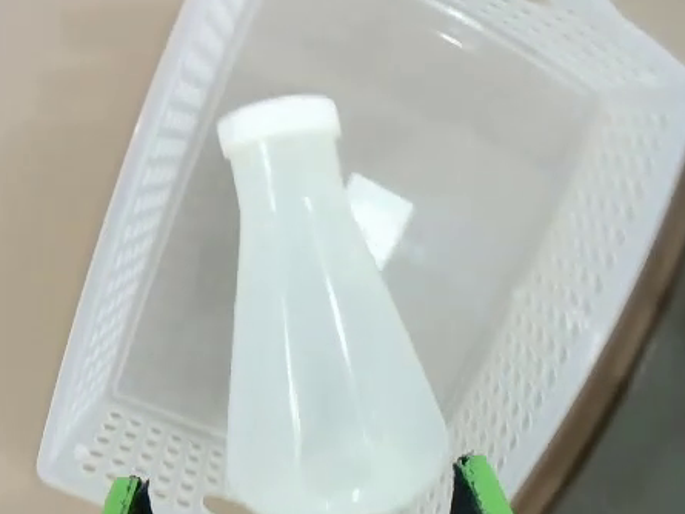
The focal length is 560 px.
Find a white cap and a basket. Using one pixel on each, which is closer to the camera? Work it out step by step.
White cap: pixel (299, 113), depth: about 20.8 cm
Basket: pixel (531, 123), depth: about 25.7 cm
Comparison: 20.8 < 25.7
Closer: white cap
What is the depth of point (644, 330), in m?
0.296
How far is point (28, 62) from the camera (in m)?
0.245
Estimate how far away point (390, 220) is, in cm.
27.4
